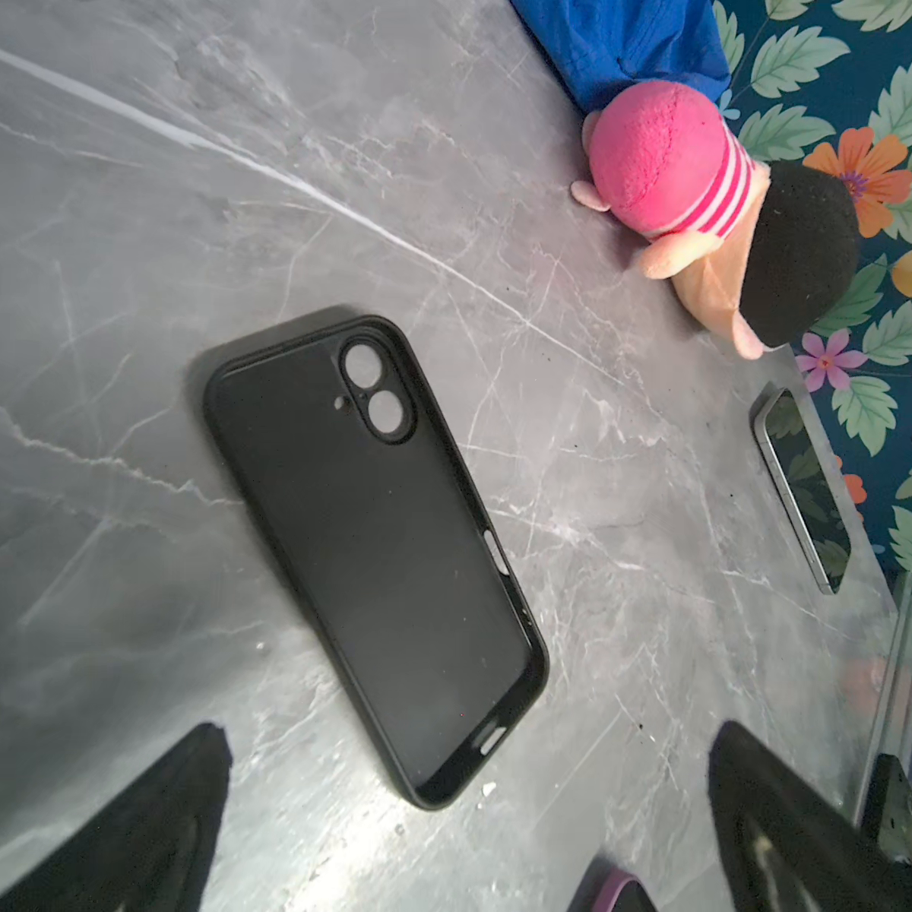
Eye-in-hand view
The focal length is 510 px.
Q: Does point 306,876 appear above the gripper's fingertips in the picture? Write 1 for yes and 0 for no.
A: 0
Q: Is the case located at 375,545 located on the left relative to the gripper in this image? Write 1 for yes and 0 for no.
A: 1
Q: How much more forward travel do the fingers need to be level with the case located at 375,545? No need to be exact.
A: 3 in
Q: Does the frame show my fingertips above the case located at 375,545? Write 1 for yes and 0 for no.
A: 0
